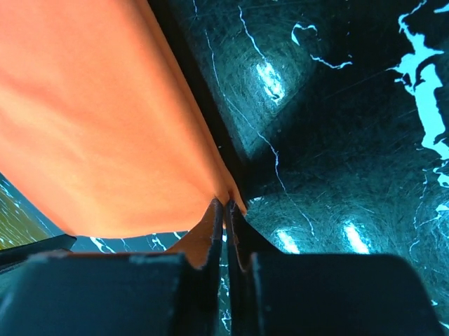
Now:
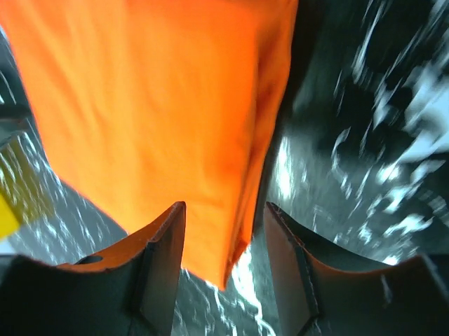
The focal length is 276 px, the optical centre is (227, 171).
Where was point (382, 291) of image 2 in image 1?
on the gripper
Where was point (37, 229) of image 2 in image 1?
hidden
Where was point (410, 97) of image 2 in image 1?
out of view
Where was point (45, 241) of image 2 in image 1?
hidden
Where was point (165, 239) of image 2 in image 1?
on the gripper
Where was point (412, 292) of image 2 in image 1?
on the gripper
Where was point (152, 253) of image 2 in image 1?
on the gripper
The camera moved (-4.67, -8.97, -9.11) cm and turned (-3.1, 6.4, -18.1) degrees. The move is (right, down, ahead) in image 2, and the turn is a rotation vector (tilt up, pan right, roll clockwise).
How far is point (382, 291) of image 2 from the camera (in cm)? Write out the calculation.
Same point in image 1: it moves with the camera, so can't triangulate
Depth ≈ 4.3 cm
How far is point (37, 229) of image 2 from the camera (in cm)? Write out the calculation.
Same point in image 1: hidden, so can't triangulate
Depth ≈ 51.5 cm
